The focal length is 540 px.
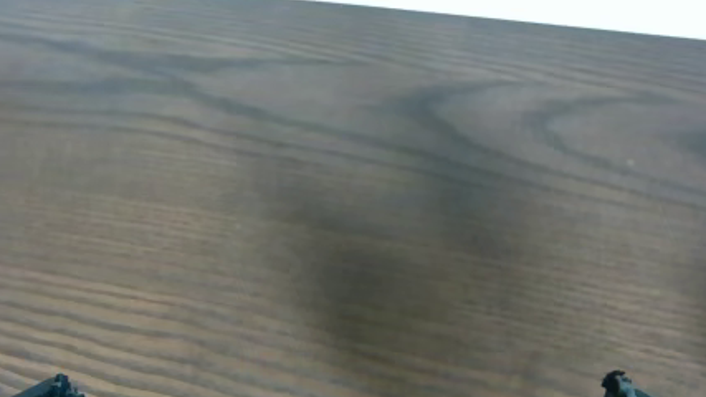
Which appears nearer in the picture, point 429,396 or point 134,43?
point 429,396

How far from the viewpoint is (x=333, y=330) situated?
31.7cm

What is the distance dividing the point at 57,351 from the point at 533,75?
0.376 meters

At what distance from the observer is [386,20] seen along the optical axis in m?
0.443

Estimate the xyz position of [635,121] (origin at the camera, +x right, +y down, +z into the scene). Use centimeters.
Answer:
(20.0, -5.4, 38.5)

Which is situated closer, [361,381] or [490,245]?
[361,381]

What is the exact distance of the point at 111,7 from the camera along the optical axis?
465 millimetres

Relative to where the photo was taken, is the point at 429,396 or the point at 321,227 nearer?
the point at 429,396

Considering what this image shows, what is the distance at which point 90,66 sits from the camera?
17.01 inches

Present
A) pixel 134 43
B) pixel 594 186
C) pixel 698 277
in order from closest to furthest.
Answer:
1. pixel 698 277
2. pixel 594 186
3. pixel 134 43

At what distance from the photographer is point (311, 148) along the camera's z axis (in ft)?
1.259

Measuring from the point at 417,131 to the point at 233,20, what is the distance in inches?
7.36

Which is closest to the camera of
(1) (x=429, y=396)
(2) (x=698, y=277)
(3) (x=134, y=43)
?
(1) (x=429, y=396)

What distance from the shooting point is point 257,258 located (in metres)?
0.342

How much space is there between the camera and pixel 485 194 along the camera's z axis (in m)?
0.360

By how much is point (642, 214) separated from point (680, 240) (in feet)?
0.089

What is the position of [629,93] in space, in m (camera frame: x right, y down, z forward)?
(0.201, -0.076, 0.397)

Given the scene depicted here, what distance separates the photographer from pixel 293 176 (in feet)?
1.222

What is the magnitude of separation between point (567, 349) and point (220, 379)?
0.201m

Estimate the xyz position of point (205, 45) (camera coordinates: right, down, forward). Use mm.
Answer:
(-119, -123, 438)

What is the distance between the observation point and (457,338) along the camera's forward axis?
31.2cm

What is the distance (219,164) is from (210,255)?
7.0cm

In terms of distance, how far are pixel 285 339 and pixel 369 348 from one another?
50mm
